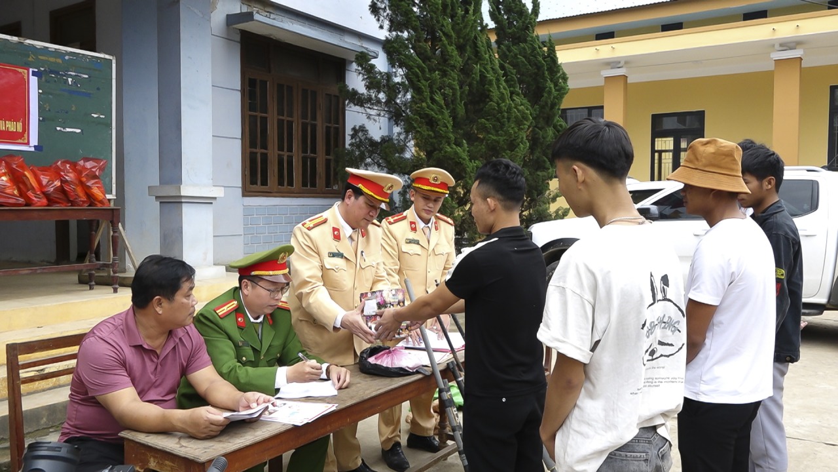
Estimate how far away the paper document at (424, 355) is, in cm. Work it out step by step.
Edges: (405, 350), (451, 356)
Actual span: about 24.2 cm
Span in the image = sqrt((451 - 405)^2 + (356 - 350)^2) = 46 px
Focal length: about 640 px
Distance from the camera = focal length * actual span / span in the image = 640 * 24.2 / 46 = 336.7 cm
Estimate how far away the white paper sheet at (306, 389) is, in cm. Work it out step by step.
Edges: (275, 395), (337, 392)
Actual span: about 26.9 cm
Span in the image = sqrt((337 - 275)^2 + (395 - 392)^2) = 62 px
Distance from the camera = focal length * actual span / span in the image = 640 * 26.9 / 62 = 277.7 cm
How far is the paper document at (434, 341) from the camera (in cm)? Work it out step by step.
Edges: (398, 343), (464, 348)
Actual span: about 36.5 cm
Span in the image = sqrt((464 - 398)^2 + (348 - 343)^2) = 66 px
Distance from the camera = focal length * actual span / span in the image = 640 * 36.5 / 66 = 353.9 cm
